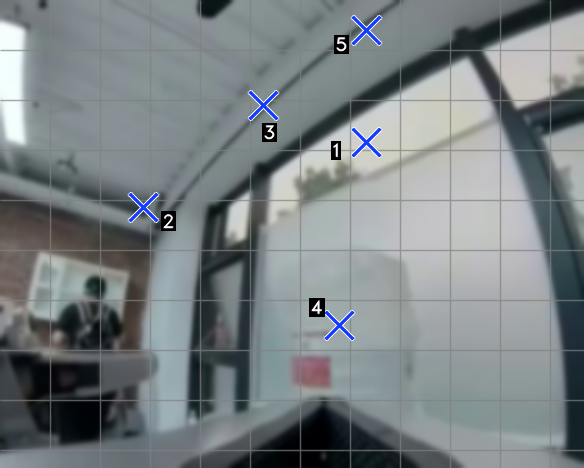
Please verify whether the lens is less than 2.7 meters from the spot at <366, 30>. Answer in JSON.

{"estimate": true}

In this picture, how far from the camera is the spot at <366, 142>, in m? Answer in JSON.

{"estimate_m": 1.43}

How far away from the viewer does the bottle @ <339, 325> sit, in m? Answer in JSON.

{"estimate_m": 0.40}

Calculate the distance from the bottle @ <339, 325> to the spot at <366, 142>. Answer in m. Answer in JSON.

{"estimate_m": 1.27}

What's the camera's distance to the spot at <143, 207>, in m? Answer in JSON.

{"estimate_m": 3.35}

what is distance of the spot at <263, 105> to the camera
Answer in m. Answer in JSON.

{"estimate_m": 1.81}

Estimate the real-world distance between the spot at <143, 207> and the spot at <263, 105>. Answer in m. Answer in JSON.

{"estimate_m": 2.37}

